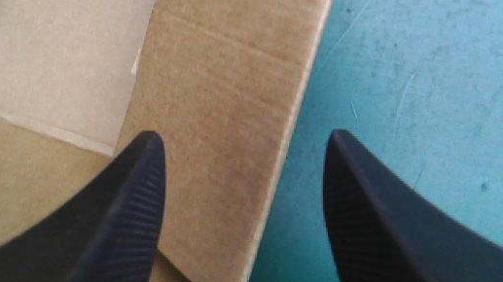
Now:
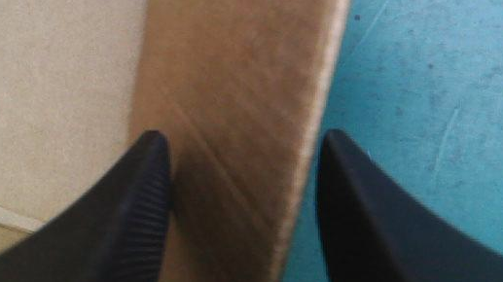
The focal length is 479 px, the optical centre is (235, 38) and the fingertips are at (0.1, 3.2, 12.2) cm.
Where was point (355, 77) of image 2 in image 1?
[345, 50]
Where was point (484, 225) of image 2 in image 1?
[429, 156]
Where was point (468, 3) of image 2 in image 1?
[421, 4]
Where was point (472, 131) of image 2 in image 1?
[422, 90]
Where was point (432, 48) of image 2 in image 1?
[397, 33]
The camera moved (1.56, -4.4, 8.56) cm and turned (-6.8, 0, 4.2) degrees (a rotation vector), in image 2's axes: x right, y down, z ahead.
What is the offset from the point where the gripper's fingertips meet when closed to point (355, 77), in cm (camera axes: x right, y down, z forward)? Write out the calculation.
Same point in image 1: (345, 50)
Lens distortion: small
Without the rotation = (345, 50) rotated by (6.8, 0, -4.2) degrees = (344, -15)
Shift in y = -15 - 77 = -92 px
Pixels from centre = -15 - 38 = -53 px
Depth = (focal length × move down - pixels from centre × move ahead) / shift = (479 × (-4.4) - (-53) × 8.56) / (-92) = (-2107.6 - (-453.68)) / (-92) = -1653.92 / (-92) = 18.0 cm
Right of the camera = (x - centre x) × depth / focal length = (355 - 235) × 18.0 / 479 = 4.5 cm
Down from the camera = (y - centre y) × depth / focal length = (77 - 38) × 18.0 / 479 = 1.5 cm
From the fingertips = (right, down, depth) - fingertips = (4.5, 1.5, 18.0) - (0.1, 3.2, 12.2) = (4.4, -1.7, 5.8) cm
Would closing now pinch that exact spot? no
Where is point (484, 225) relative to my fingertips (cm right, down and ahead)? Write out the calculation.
Same point in image 1: (429, 156)
Lens distortion: small
Without the rotation = (429, 156) rotated by (6.8, 0, -4.2) degrees = (431, 83)
Shift in y = 83 - 225 = -142 px
Pixels from centre = 83 - 38 = 45 px
Depth = (focal length × move down - pixels from centre × move ahead) / shift = (479 × (-4.4) - 45 × 8.56) / (-142) = (-2107.6 - 385.2) / (-142) = -2492.8 / (-142) = 17.6 cm
Right of the camera ≈ 9.0 cm
Down from the camera ≈ 6.8 cm
From the fingertips = (right, down, depth) - fingertips = (9.0, 6.8, 17.6) - (0.1, 3.2, 12.2) = (8.9, 3.6, 5.4) cm
Would closing now pinch that exact spot? no
